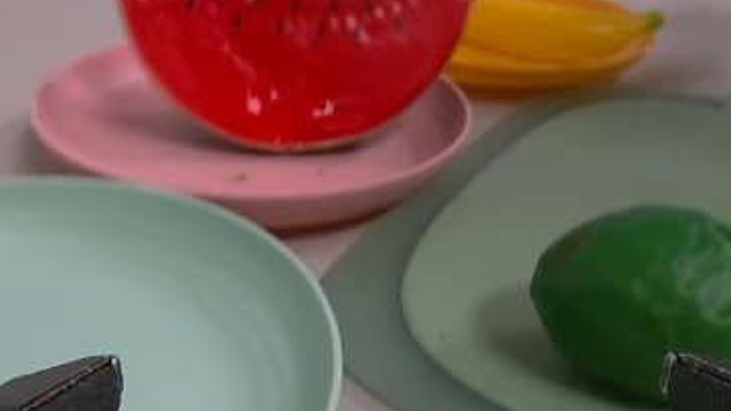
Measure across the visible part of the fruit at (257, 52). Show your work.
Actual span ≈ 13.3 cm
Edge pixels: (137, 50), (448, 56)
Span in pixels = √((448 − 137)² + (56 − 50)²) = 311 px
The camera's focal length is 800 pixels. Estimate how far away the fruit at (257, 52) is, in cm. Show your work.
Depth = focal length × actual span / span in pixels = 800 × 13.3 / 311 = 34.2 cm
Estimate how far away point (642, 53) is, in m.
0.433
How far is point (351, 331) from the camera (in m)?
0.250
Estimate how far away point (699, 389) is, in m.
0.093
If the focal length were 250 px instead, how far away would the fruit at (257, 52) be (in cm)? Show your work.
Depth = focal length × actual span / span in pixels = 250 × 13.3 / 311 = 10.7 cm
